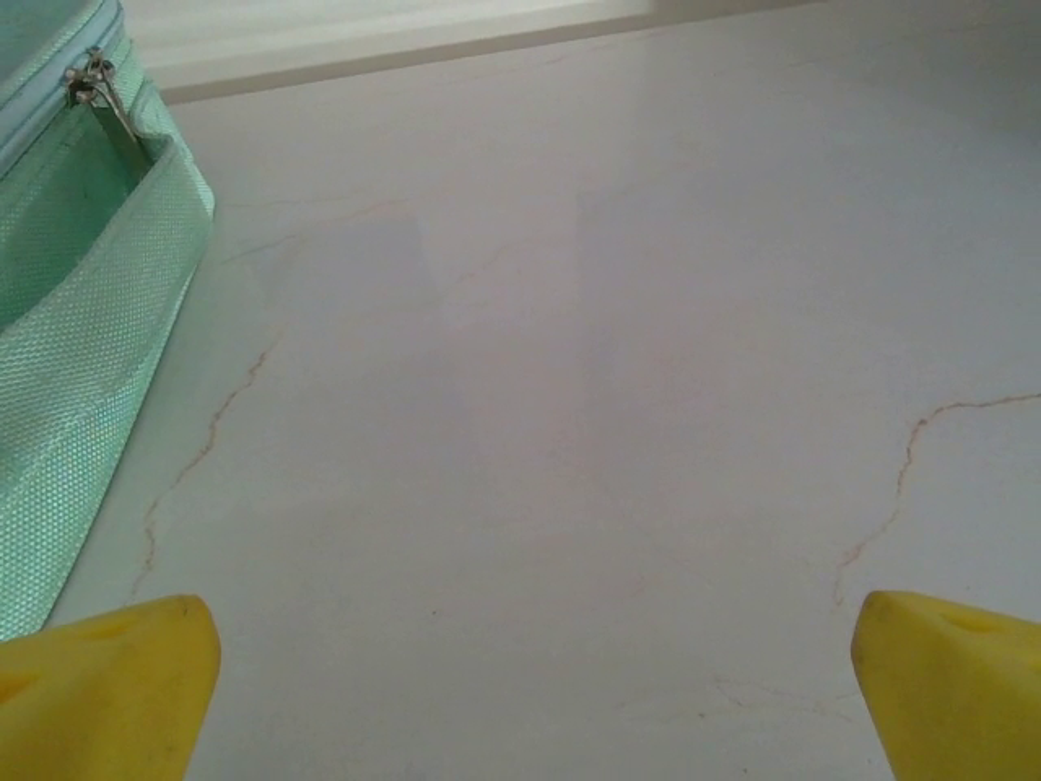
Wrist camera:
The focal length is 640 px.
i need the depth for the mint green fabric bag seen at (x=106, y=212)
Close to 195 mm.
